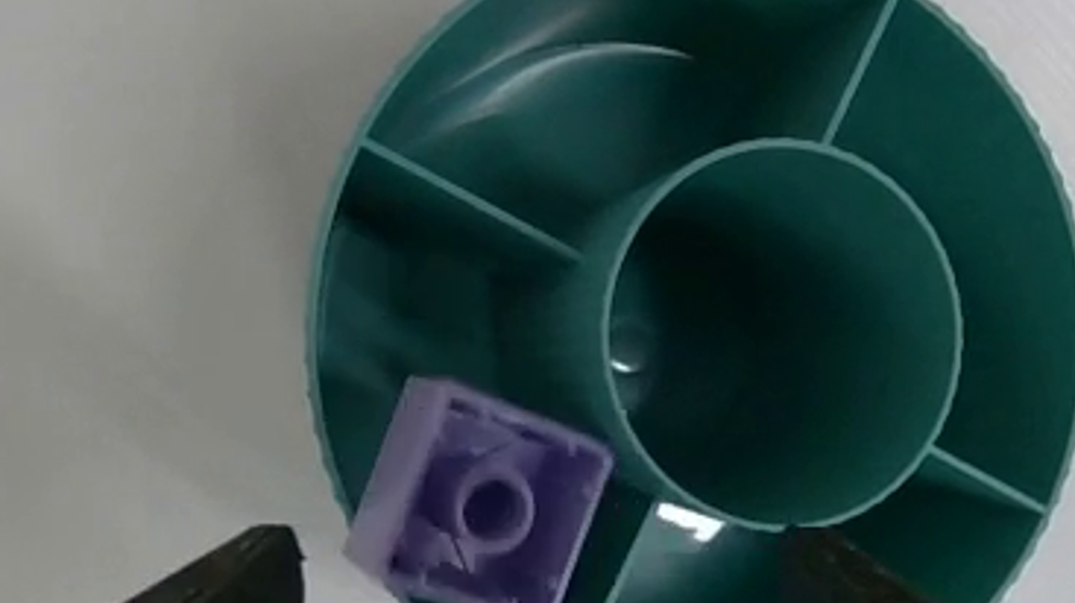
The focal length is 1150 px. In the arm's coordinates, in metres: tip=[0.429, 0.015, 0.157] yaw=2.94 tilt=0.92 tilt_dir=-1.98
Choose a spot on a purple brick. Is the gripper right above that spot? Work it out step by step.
Purple brick: pixel (481, 504)
Spot straight below the gripper: (471, 522)
Gap right in the image: about 0.003 m
Gap up in the image: about 0.003 m
Image right, in the arm's axes = (cos(yaw), sin(yaw)) = (cos(2.94), sin(2.94)) = (-0.980, 0.200)
Image up, in the arm's axes = (-sin(yaw), cos(yaw)) = (-0.200, -0.980)
Move = gap right * image right + gap up * image up = 0.003 * (-0.980, 0.200) + 0.003 * (-0.200, -0.980) = (-0.004, -0.002) m
Goal = tip + move = (0.429, 0.015) + (-0.004, -0.002) = (0.425, 0.013) m
Distance to move = sqrt((-0.004)^2 + (-0.002)^2) = 0.004 m
Lined up (within 0.02 m)? 0.004 < 0.02, so yes
